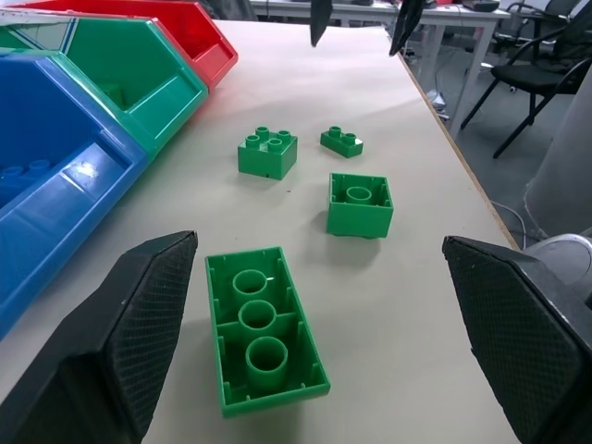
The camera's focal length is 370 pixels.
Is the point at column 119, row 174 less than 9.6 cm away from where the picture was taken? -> no
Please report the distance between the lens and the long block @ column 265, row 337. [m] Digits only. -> 0.110
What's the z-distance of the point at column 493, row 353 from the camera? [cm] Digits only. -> 7.6
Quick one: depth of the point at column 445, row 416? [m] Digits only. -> 0.118
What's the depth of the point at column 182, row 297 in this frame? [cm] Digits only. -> 9.1
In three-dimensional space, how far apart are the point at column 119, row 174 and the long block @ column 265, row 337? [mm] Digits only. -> 108
